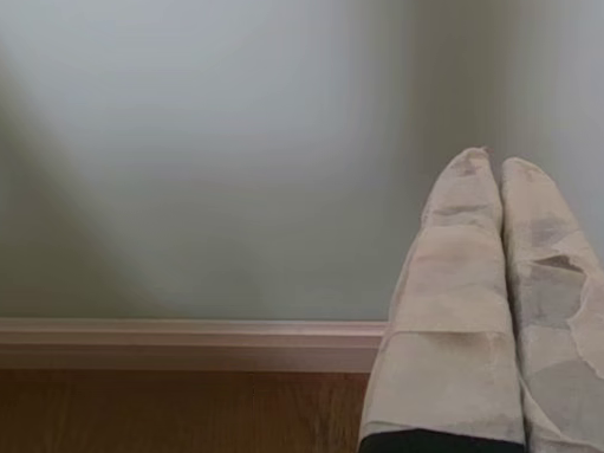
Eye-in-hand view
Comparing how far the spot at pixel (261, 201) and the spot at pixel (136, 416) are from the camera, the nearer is the spot at pixel (261, 201).
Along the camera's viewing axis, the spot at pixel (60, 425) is 83.1 cm out.
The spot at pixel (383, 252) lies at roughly 66.5 cm from the camera.
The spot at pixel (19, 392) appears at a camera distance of 85.8 cm.
